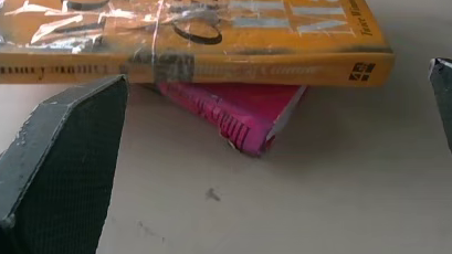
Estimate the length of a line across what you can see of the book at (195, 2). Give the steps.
Physical span ≈ 22.6 cm
Endpoints: (1, 1), (365, 4)
Span in pixels = √((365 − 1)² + (4 − 1)²) = 364 px
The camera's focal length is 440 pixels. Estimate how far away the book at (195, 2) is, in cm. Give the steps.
Depth = focal length × physical span ÷ span in pixels = 440 × 22.6 ÷ 364 = 27.3 cm
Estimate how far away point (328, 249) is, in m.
0.21
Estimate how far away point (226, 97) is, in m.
0.25
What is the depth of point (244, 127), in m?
0.24
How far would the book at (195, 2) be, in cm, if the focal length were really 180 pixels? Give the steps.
Depth = focal length × physical span ÷ span in pixels = 180 × 22.6 ÷ 364 = 11.2 cm
